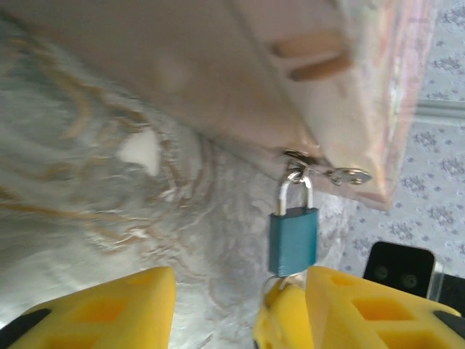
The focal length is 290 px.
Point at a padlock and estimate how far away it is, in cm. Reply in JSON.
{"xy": [293, 225], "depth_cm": 11.3}
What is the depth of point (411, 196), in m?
0.650
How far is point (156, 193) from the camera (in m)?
0.130
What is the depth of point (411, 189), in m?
0.655
